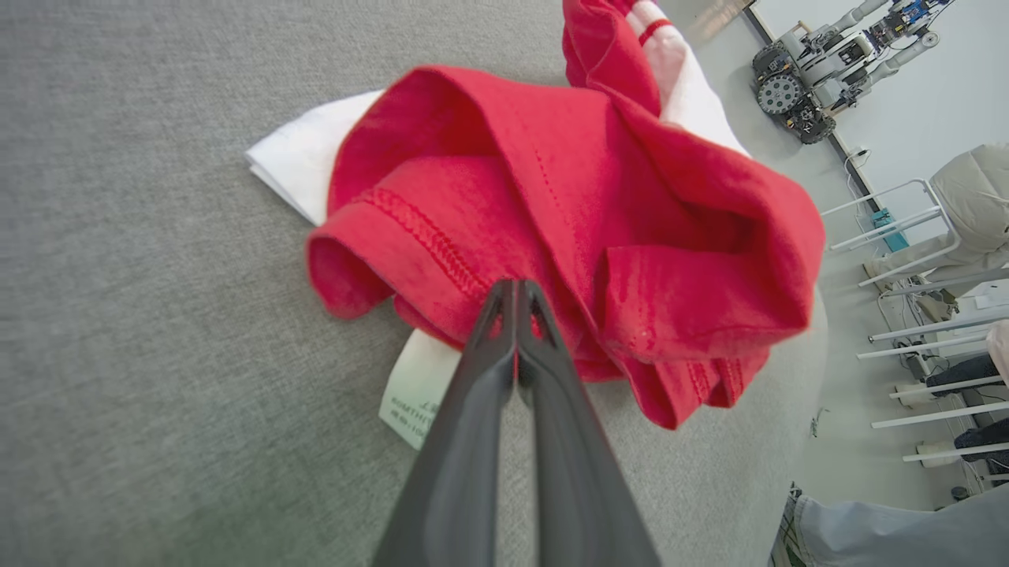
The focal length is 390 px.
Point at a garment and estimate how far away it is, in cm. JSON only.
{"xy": [599, 205], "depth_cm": 12.8}
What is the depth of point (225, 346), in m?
0.099
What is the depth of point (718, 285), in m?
0.110
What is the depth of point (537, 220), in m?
0.109
